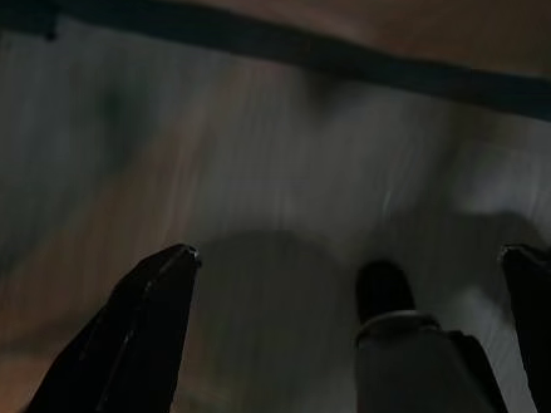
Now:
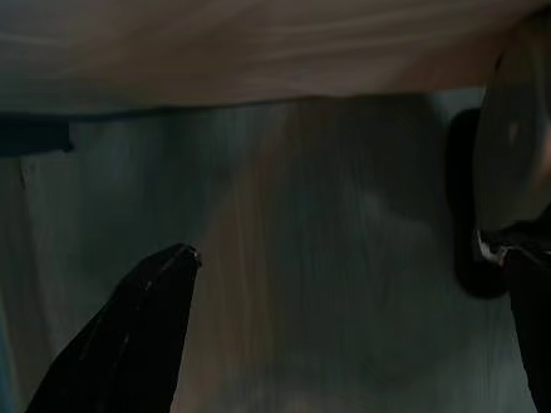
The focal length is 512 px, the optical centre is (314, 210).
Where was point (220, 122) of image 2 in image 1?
[196, 61]
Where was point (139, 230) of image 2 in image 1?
[92, 132]
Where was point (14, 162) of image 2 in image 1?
out of view
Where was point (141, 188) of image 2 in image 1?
[106, 96]
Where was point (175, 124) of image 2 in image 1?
[155, 51]
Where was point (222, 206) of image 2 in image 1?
[174, 134]
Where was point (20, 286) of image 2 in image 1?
out of view
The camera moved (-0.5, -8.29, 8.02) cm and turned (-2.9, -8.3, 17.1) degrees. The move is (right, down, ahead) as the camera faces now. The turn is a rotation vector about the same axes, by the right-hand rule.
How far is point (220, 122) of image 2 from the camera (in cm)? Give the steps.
Match in image 1: (196, 61)
Lens distortion: small
Without the rotation = (196, 61) rotated by (2.9, 8.3, -17.1) degrees = (228, 68)
Parallax in y = 68 - 122 = -54 px
Pixels from centre = 68 - 210 = -142 px
Depth = (focal length * move down - pixels from centre * move ahead) / parallax = (512 * (-8.29) - (-142) * 8.02) / (-54) = (-4244.48 - (-1138.84)) / (-54) = -3105.64 / (-54) = 57.5 cm
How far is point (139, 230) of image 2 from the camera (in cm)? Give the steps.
Match in image 1: (92, 132)
Lens distortion: small
Without the rotation = (92, 132) rotated by (2.9, 8.3, -17.1) degrees = (158, 166)
Parallax in y = 166 - 230 = -64 px
Pixels from centre = 166 - 210 = -44 px
Depth = (focal length * move down - pixels from centre * move ahead) / parallax = (512 * (-8.29) - (-44) * 8.02) / (-64) = (-4244.48 - (-352.88)) / (-64) = -3891.6 / (-64) = 60.8 cm
